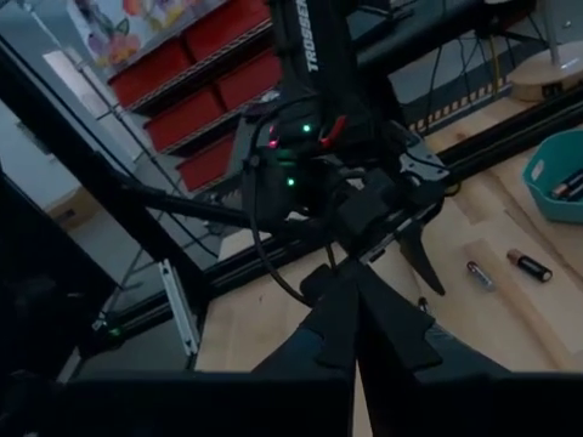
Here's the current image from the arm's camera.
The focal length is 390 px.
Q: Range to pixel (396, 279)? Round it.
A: 49 centimetres
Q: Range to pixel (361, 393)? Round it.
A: 40 centimetres
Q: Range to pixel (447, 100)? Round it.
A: 263 centimetres
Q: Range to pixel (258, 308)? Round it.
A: 60 centimetres
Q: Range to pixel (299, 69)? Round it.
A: 45 centimetres
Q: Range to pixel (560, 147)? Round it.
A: 45 centimetres
